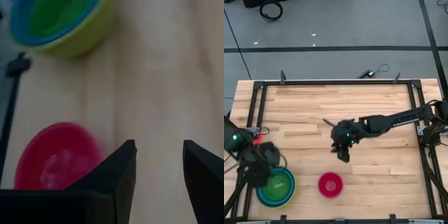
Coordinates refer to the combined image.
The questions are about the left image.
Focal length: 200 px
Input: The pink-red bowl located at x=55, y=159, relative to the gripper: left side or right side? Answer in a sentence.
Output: In the photo, the pink-red bowl located at x=55, y=159 is found to the left of the gripper.
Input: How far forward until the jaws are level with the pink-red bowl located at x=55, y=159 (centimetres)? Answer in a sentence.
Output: The approach-axis offset between the TCP and the pink-red bowl located at x=55, y=159 is 12.9 cm.
